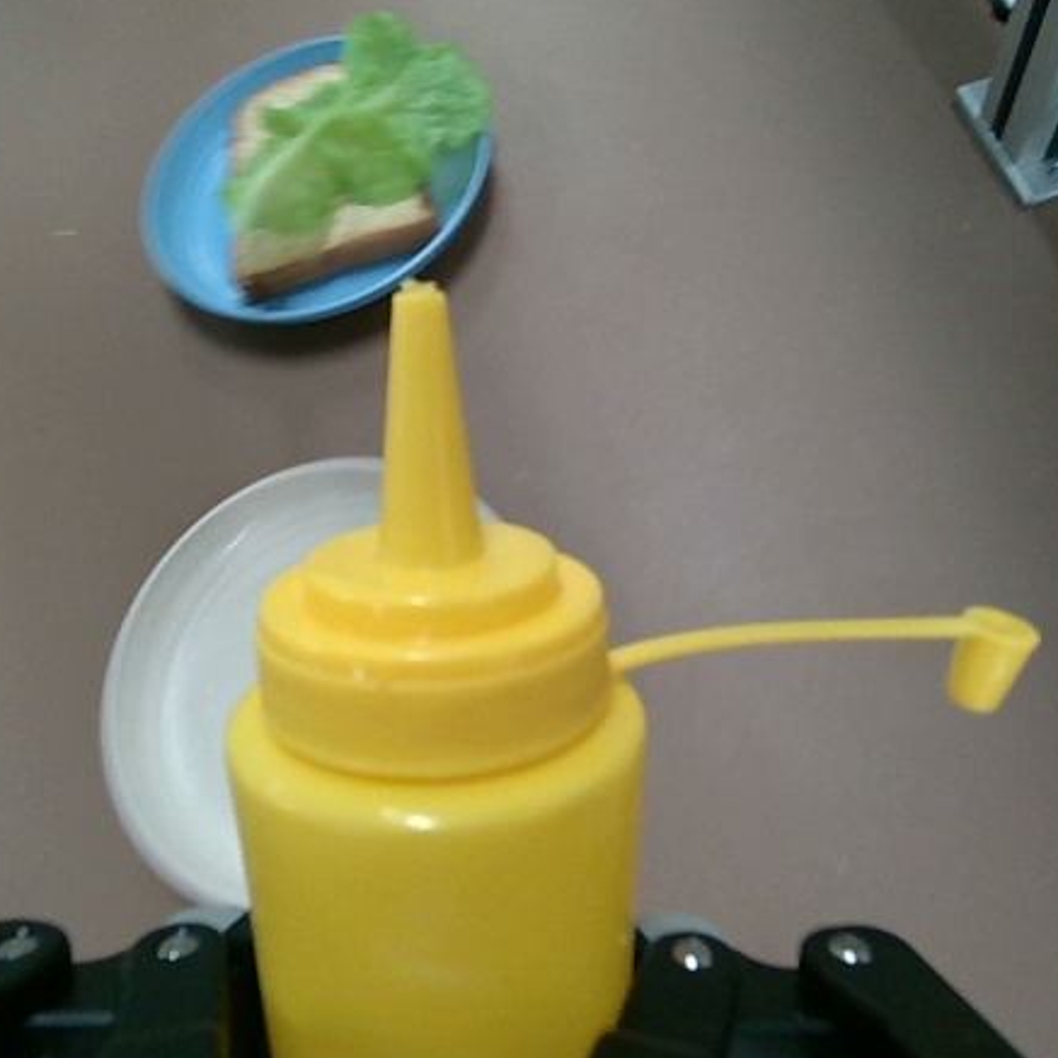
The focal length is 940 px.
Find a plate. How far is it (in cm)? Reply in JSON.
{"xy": [182, 657], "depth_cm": 43.5}
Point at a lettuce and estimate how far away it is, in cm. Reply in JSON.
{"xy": [366, 136], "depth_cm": 49.6}
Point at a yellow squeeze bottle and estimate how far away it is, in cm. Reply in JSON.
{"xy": [437, 737], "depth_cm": 9.2}
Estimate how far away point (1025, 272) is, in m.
0.431
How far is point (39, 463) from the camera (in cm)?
51.4
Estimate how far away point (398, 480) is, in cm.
9.7
